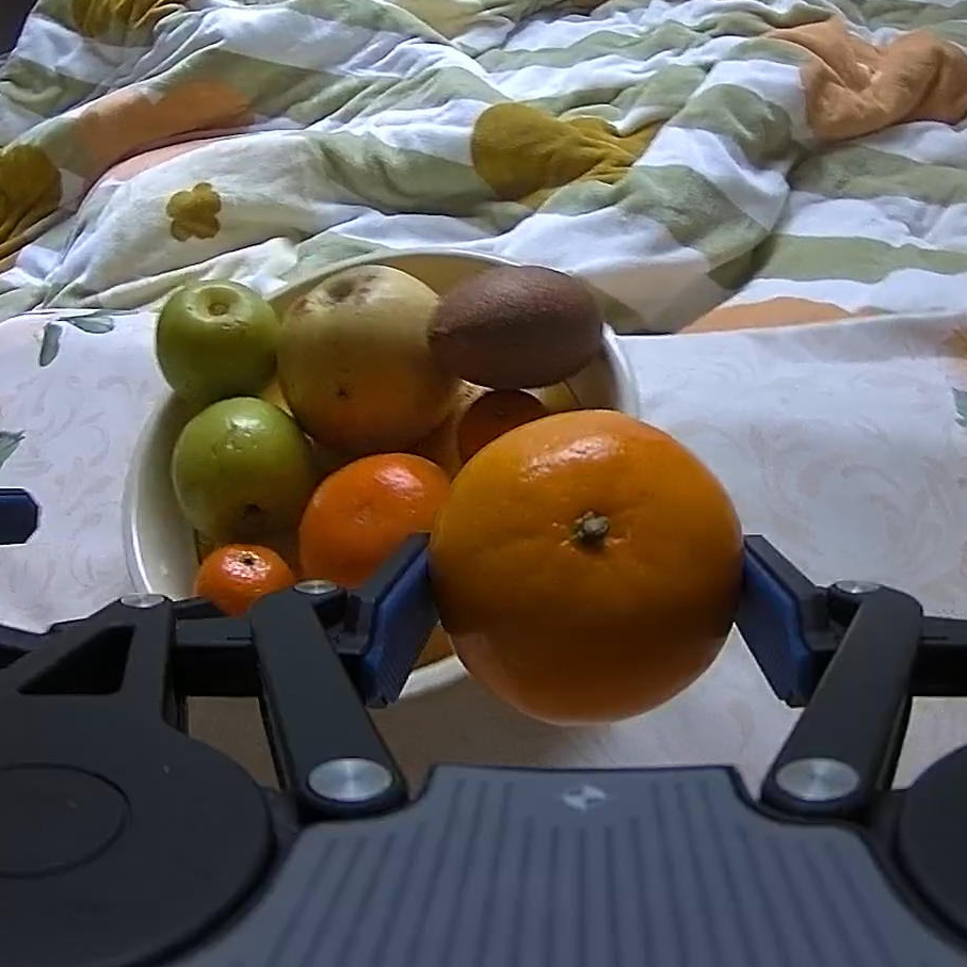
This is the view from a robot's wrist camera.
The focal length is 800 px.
Query: Moving the brown kiwi horizontally to reach the bowl at (157,535): right or left?
Result: left
Query: Compared with 79 millimetres, is the brown kiwi narrower? Answer yes or no.
Result: yes
Query: To get to the bowl at (157,535), what vertical direction in the photo does the brown kiwi need to move in?
Result: down
